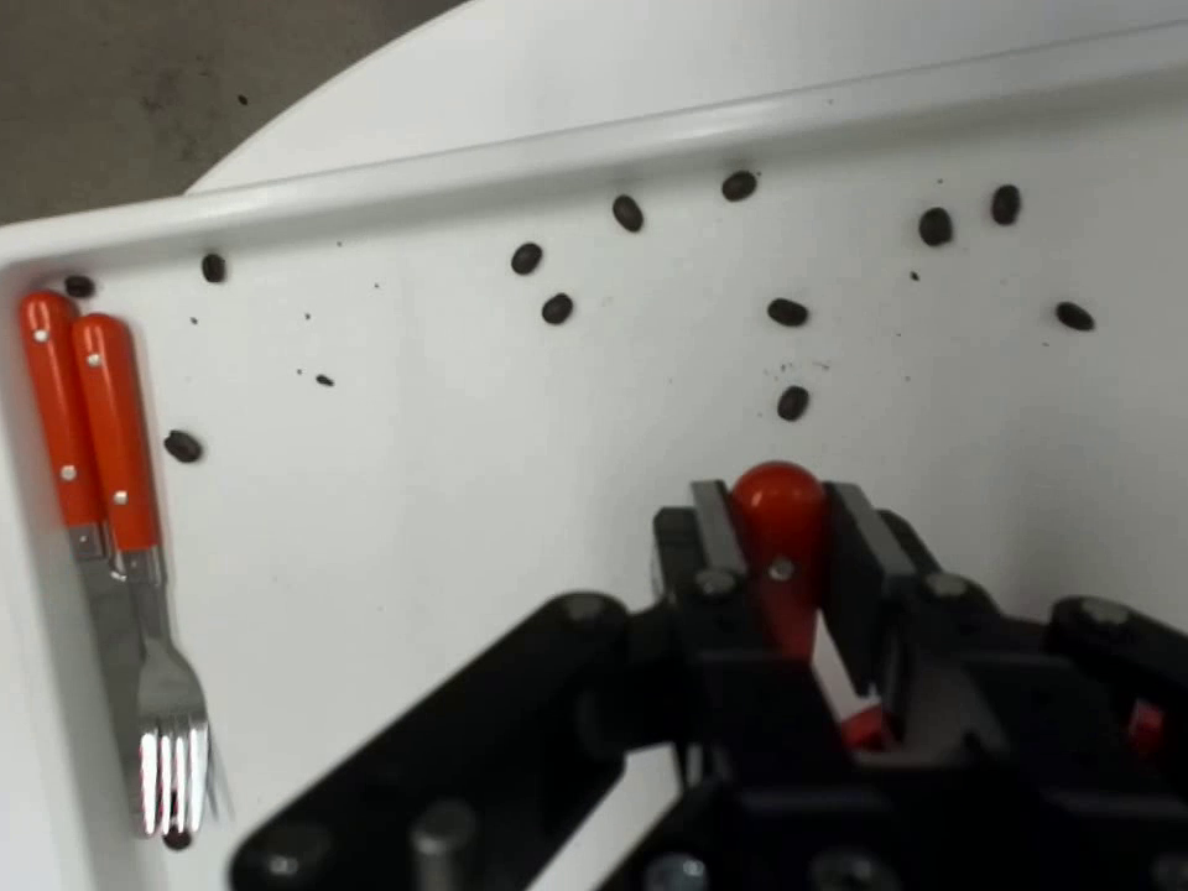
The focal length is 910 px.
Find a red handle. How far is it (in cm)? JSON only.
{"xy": [105, 360], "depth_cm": 32.1}
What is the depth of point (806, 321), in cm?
29.2
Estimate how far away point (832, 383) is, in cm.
29.4
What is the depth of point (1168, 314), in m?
0.27
